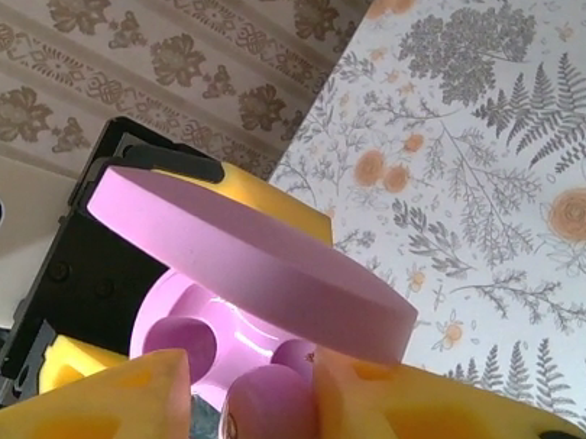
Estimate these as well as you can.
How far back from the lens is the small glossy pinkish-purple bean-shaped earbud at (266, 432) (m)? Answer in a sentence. The small glossy pinkish-purple bean-shaped earbud at (266, 432) sits 0.083 m from the camera.
